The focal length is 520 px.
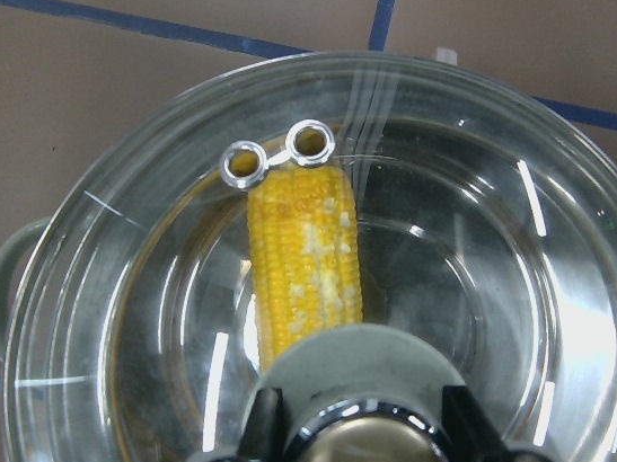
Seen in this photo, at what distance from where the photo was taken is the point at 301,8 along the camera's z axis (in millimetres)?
319

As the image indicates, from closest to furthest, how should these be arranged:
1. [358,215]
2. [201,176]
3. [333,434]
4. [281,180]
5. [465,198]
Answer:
[333,434] → [201,176] → [281,180] → [465,198] → [358,215]

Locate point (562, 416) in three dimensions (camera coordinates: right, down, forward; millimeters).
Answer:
(112, 82, 228)

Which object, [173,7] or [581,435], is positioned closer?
[581,435]

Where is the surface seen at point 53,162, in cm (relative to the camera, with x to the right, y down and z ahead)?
(-15.8, -4.2, 32.9)

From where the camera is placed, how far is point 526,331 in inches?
10.12

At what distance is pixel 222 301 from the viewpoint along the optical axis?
0.875ft

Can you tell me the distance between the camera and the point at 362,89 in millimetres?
200

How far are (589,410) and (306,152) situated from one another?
0.520ft

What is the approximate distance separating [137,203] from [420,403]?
12.3cm

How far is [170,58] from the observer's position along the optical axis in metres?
0.323

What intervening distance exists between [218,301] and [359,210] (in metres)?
0.086

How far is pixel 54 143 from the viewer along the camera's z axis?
328 millimetres

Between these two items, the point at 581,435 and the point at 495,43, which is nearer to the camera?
the point at 581,435

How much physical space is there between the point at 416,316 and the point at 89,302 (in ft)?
0.560

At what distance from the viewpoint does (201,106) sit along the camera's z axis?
191 mm

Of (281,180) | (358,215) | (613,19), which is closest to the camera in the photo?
(281,180)

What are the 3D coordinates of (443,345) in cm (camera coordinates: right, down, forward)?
(7.4, 6.3, 28.7)

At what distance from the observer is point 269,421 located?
0.441 feet

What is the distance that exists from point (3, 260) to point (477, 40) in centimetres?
27.8

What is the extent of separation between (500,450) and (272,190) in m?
0.141

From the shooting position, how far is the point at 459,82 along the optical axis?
7.70 inches

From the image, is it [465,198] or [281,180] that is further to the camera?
[465,198]
